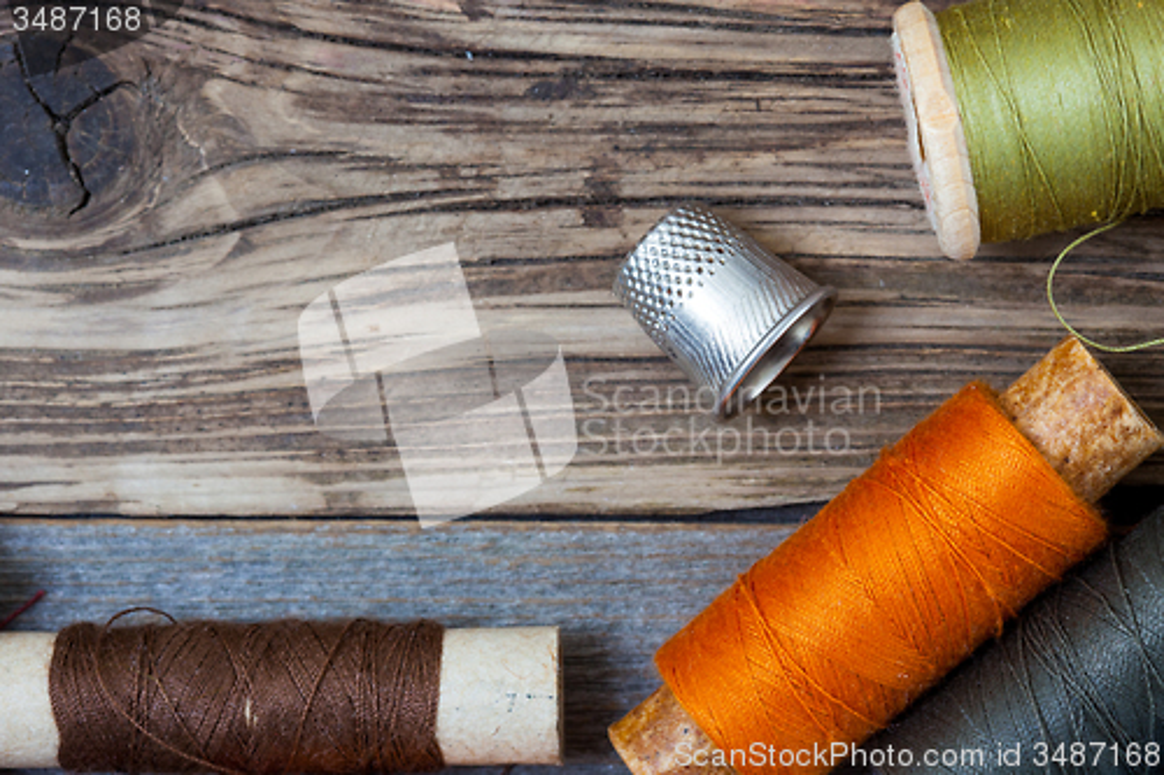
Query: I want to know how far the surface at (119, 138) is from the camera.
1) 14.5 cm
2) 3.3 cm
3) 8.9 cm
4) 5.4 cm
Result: 1)
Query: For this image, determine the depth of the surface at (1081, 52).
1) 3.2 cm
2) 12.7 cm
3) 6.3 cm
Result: 2)
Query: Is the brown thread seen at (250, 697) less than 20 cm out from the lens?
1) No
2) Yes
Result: 2)
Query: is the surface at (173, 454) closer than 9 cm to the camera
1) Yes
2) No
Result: 2)
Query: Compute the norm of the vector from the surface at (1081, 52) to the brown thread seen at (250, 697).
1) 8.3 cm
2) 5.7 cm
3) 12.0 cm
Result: 3)
